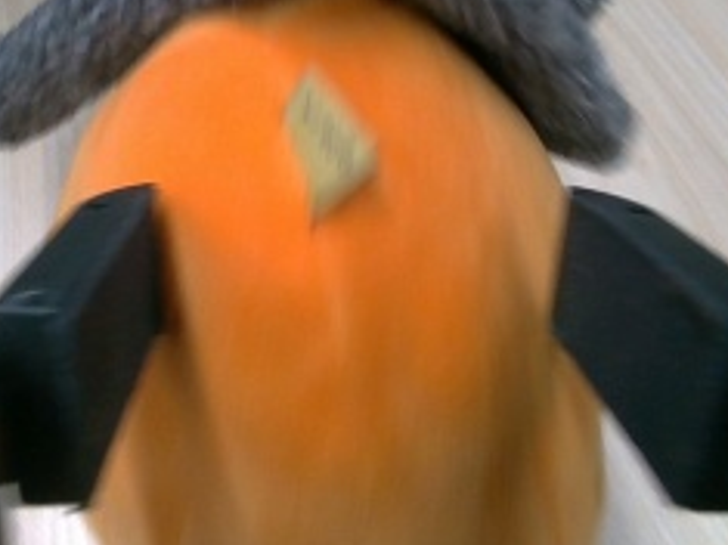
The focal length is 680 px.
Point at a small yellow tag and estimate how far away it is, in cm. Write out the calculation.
Location: (333, 143)
Edge pixels: (311, 74), (347, 193)
Span in the image = √((347 − 311)² + (193 − 74)²) = 124 px
Actual span ≈ 2.1 cm
Distance = focal length × actual span / span in the image = 680 × 2.1 / 124 = 11.5 cm
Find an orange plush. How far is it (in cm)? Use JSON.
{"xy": [360, 413], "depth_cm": 10.3}
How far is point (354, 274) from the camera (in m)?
0.105
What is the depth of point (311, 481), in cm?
10.4
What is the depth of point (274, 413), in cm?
10.4
